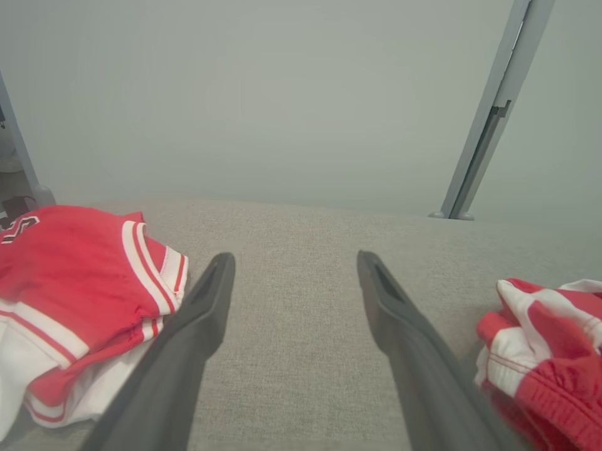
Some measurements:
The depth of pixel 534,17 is 21.9 inches.
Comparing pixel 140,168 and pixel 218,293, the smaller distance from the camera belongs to pixel 218,293.
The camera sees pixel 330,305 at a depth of 10.5 inches.
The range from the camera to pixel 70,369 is 6.5 inches.
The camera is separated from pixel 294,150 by 26.8 inches.
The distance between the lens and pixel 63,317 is 7.4 inches.
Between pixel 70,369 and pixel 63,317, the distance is 1.5 inches.
